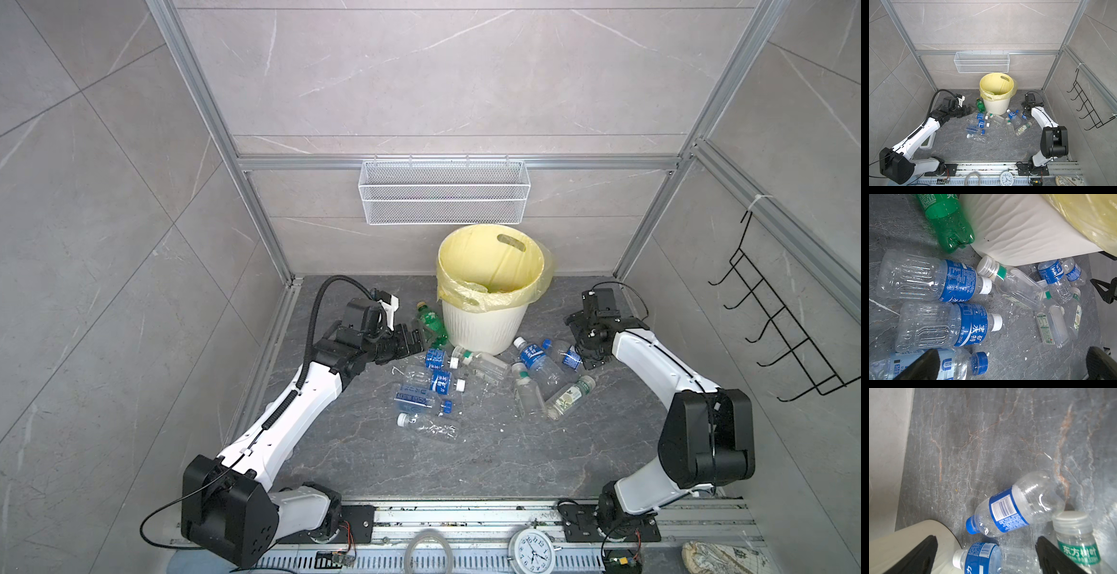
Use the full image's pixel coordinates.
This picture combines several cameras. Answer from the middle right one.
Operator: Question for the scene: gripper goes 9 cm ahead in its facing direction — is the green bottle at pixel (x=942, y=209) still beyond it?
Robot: Yes.
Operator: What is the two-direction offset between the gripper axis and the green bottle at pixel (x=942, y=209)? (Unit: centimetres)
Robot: left by 11.0; up by 6.0
